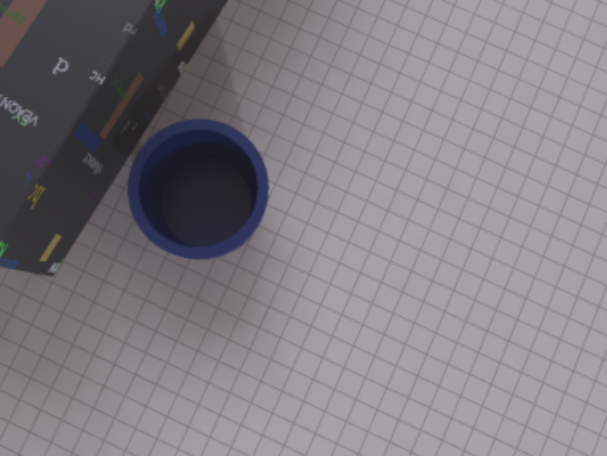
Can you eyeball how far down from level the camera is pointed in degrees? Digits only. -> 84
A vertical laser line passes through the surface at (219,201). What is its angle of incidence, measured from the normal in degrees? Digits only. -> 0
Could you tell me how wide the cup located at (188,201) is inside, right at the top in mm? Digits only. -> 42
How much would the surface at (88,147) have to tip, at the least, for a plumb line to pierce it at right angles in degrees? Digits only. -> 90
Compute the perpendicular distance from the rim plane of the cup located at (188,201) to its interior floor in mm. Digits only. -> 42
